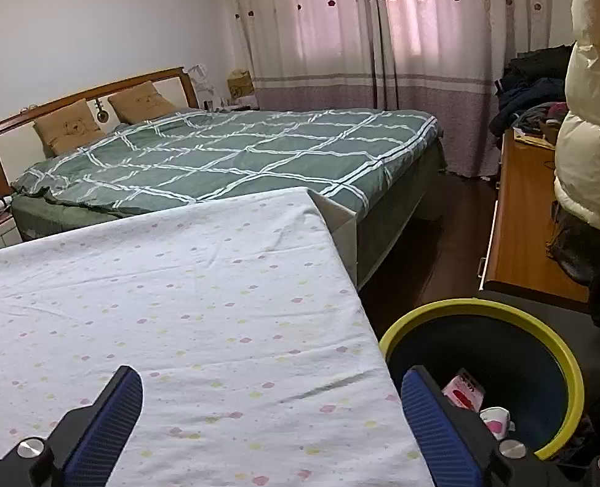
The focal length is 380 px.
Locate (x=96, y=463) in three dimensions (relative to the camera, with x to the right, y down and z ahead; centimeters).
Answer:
(-4.9, 5.3, 7.0)

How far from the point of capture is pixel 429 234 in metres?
2.149

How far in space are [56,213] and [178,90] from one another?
6.441 feet

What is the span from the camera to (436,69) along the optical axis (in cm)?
265.5

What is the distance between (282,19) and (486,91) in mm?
1919

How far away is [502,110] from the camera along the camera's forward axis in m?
2.114

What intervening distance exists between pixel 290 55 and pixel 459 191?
1933mm

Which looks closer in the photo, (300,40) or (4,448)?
(4,448)

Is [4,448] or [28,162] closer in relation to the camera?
[4,448]

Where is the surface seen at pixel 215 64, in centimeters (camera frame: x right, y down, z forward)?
(-80.5, -180.3, 342.1)

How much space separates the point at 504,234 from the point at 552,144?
3.735 ft

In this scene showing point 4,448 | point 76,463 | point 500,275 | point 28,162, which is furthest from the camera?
point 28,162

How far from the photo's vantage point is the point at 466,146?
270.4 centimetres

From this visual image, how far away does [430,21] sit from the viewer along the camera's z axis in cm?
250.1

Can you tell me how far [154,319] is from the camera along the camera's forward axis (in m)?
0.388

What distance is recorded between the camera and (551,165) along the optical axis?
1311 millimetres

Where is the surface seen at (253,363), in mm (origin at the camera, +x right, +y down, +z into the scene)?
(-41, 106, 323)

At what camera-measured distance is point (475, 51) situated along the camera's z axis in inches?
95.23

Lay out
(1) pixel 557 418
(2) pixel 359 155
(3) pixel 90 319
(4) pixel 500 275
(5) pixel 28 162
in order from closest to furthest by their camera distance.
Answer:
1. (1) pixel 557 418
2. (3) pixel 90 319
3. (4) pixel 500 275
4. (2) pixel 359 155
5. (5) pixel 28 162

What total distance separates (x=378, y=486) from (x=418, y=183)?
1779mm

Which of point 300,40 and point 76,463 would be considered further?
point 300,40

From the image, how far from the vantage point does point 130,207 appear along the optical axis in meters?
1.245

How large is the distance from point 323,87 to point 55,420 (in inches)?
132.60
